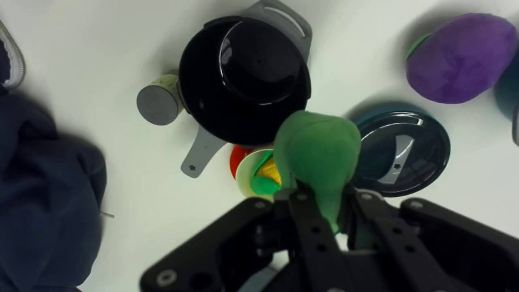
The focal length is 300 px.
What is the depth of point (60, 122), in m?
0.401
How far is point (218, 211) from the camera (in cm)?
44.4
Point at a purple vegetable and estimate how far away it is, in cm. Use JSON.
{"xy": [460, 59], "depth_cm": 24.2}
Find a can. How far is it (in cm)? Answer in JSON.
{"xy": [157, 105], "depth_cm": 29.7}
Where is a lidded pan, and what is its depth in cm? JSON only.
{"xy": [401, 162], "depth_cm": 31.9}
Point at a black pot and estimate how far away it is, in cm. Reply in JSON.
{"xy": [202, 85], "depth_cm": 29.3}
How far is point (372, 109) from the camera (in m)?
0.331
